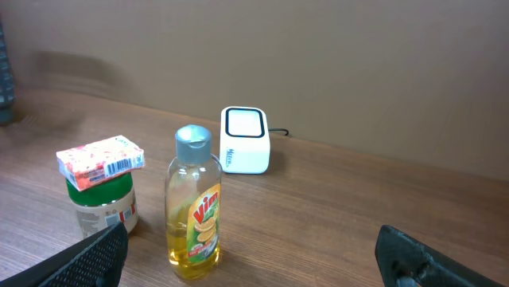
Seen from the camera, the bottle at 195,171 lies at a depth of 229 mm.
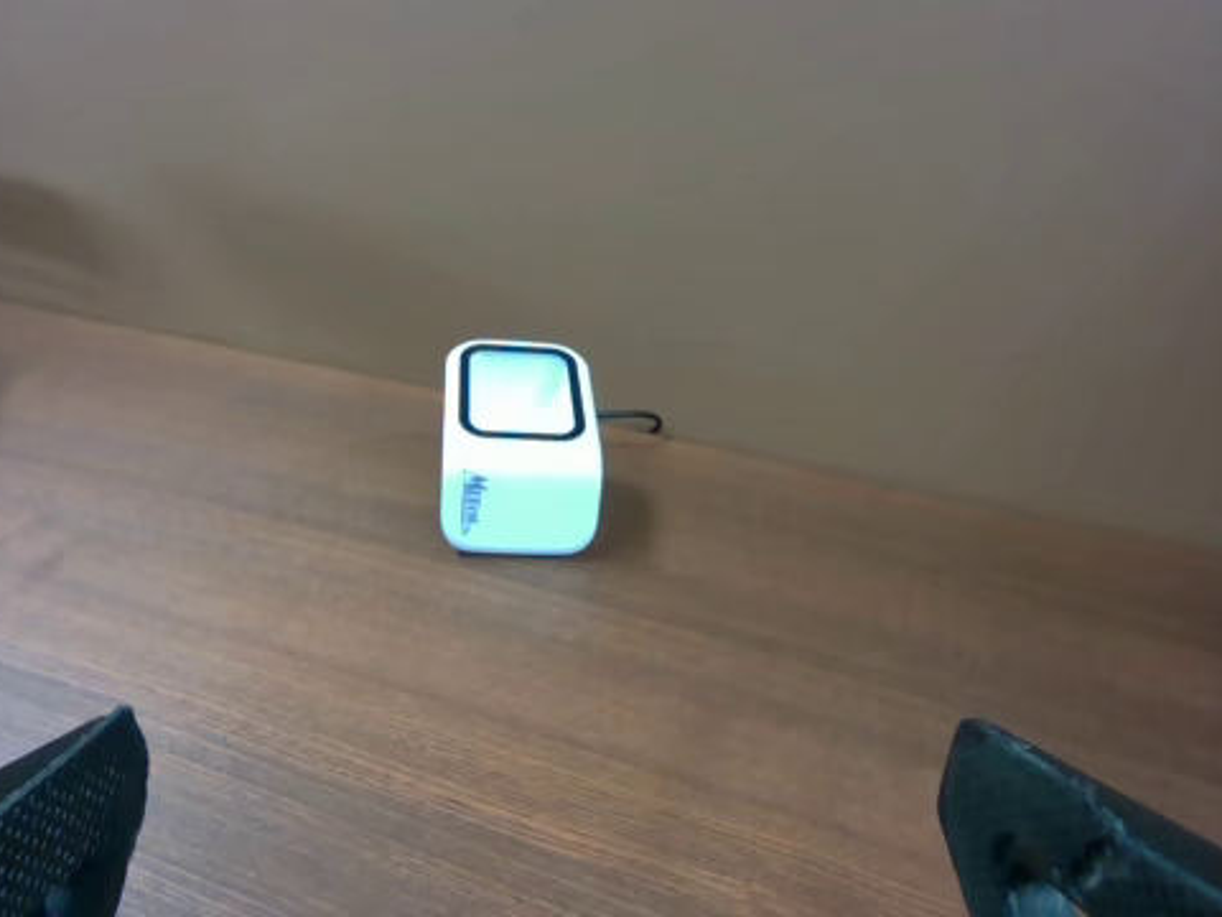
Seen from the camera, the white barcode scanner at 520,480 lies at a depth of 452 mm.
